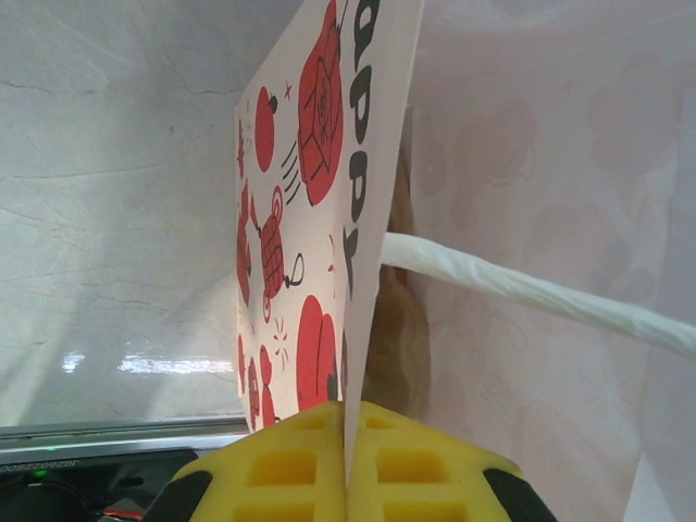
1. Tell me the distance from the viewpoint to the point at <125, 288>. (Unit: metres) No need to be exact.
0.28
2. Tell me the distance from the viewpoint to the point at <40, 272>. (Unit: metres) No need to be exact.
0.26
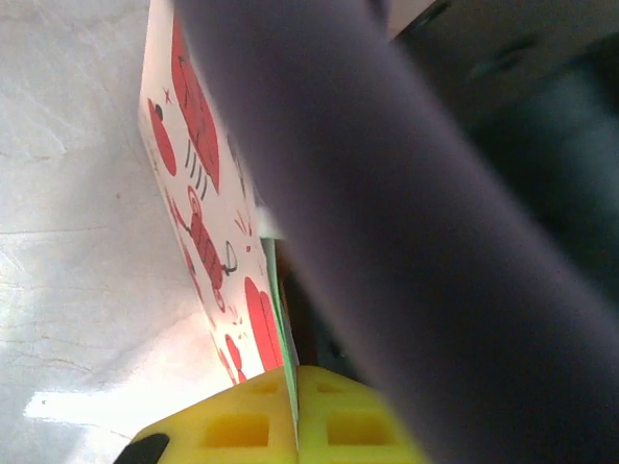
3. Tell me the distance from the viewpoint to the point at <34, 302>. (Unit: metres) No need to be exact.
0.26
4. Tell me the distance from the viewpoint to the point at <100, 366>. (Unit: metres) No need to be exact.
0.28
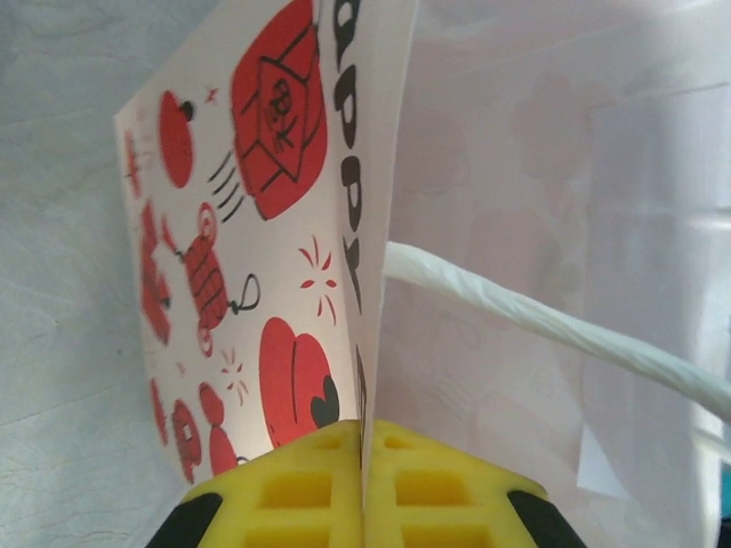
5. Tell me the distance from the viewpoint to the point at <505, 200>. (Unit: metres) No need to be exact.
0.19
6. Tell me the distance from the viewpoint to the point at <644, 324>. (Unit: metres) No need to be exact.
0.17
